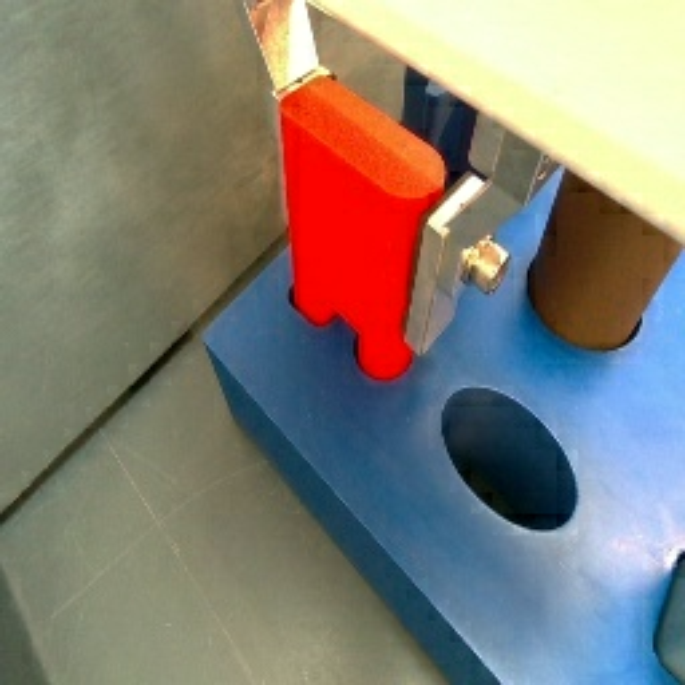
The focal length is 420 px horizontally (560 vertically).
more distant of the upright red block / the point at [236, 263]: The point at [236, 263].
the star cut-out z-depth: Can't see any star cut-out.
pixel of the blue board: [322, 416]
